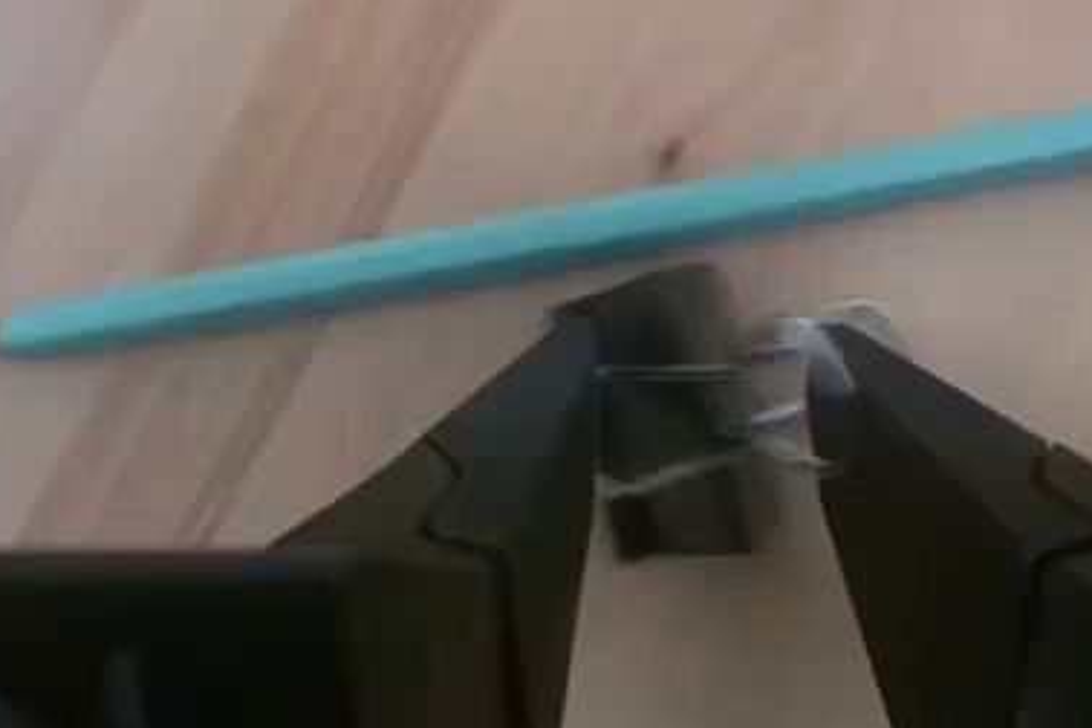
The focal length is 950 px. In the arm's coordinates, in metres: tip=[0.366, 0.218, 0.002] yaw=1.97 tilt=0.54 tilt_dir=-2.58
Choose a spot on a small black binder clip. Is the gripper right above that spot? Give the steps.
Small black binder clip: pixel (671, 452)
Spot straight below the gripper: (704, 395)
Gap right in the picture ≈ -0.004 m
Gap up in the picture ≈ -0.007 m
Picture right, in the arm's axes = (cos(yaw), sin(yaw)) = (cos(1.97), sin(1.97)) = (-0.389, 0.921)
Picture up, in the arm's axes = (-sin(yaw), cos(yaw)) = (-0.921, -0.389)
Move = gap right * picture right + gap up * picture up = -0.004 * (-0.389, 0.921) + (-0.007) * (-0.921, -0.389) = (0.008, -0.001) m
New position = tip + move = (0.366, 0.218) + (0.008, -0.001) = (0.374, 0.217) m
Length of the move = sqrt(0.008^2 + (-0.001)^2) = 0.008 m
Lined up (within 0.02 m)? 0.008 < 0.02, so yes
